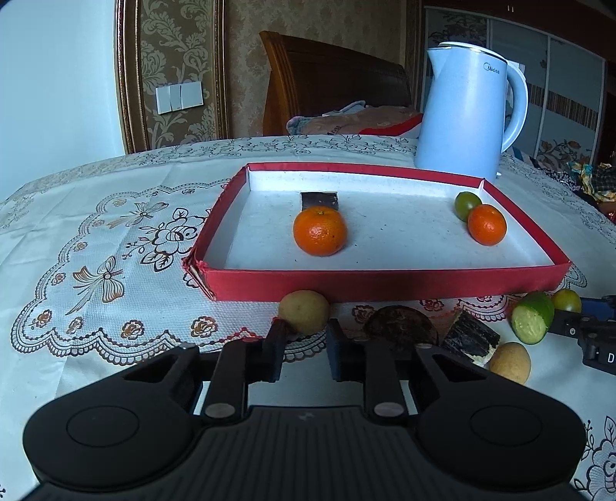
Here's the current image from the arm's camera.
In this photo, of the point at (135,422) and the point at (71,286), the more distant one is the point at (71,286).
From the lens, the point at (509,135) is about 387 mm away.
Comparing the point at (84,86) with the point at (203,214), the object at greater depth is the point at (84,86).
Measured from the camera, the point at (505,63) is 284 mm away.
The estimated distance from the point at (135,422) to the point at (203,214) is 265 mm.
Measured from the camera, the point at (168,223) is 275 mm away.
